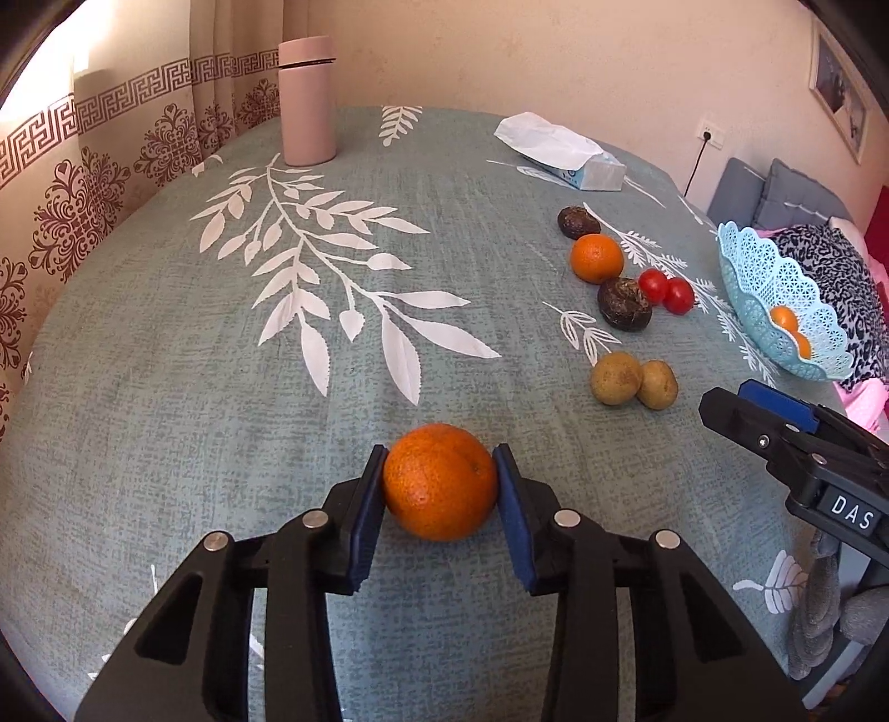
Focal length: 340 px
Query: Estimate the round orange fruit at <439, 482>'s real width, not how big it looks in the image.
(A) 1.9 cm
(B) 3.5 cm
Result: (B)
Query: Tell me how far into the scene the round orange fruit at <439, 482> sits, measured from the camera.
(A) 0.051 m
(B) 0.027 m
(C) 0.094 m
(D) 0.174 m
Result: (C)
